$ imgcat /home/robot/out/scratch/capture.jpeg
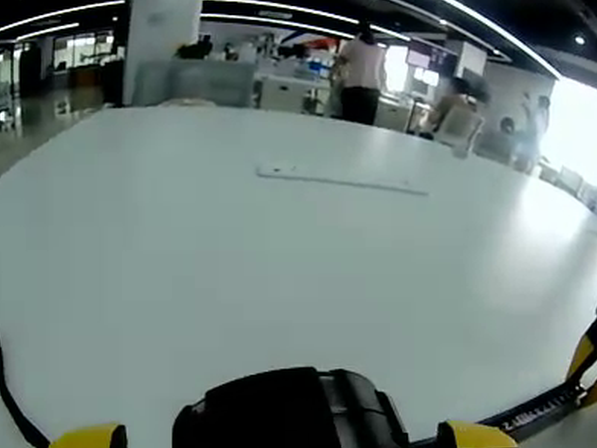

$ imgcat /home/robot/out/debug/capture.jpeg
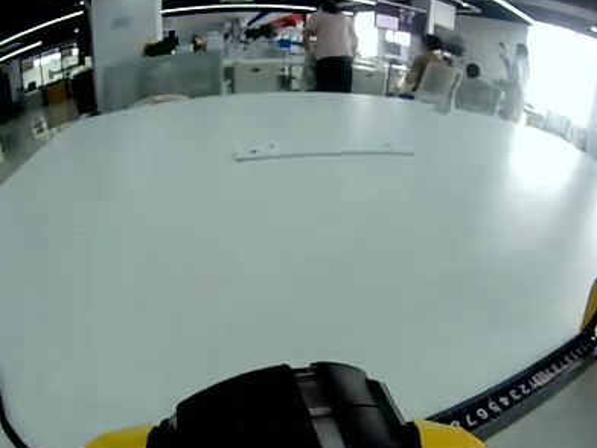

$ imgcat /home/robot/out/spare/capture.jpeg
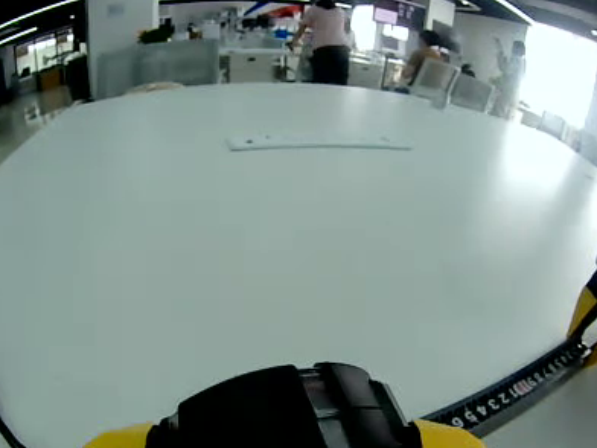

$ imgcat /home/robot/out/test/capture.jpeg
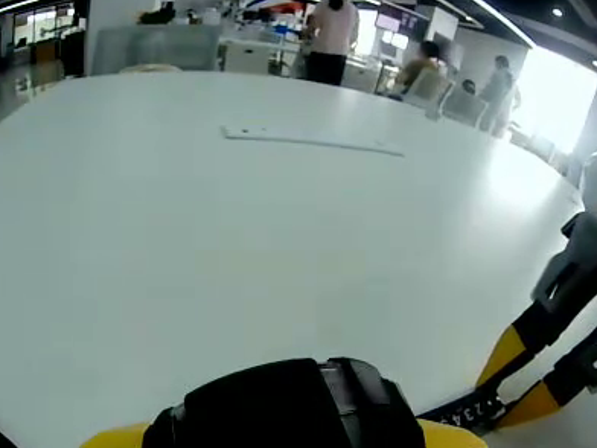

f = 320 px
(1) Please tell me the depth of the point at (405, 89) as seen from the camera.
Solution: Approximately 308.9 cm
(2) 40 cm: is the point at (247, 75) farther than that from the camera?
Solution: Yep
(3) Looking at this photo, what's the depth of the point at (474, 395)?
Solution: Approximately 15.7 cm
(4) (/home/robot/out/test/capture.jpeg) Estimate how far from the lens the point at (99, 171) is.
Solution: Approximately 29.5 cm
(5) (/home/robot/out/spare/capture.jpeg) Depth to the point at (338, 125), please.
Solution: Approximately 58.6 cm
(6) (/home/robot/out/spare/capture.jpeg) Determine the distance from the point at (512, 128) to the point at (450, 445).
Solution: Approximately 137.8 cm
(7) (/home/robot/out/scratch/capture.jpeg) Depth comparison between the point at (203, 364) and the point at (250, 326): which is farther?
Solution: The point at (250, 326)
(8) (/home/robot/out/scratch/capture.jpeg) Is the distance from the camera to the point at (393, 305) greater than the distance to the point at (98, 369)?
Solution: Yep
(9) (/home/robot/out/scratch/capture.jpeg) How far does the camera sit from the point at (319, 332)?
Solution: Approximately 21.6 cm
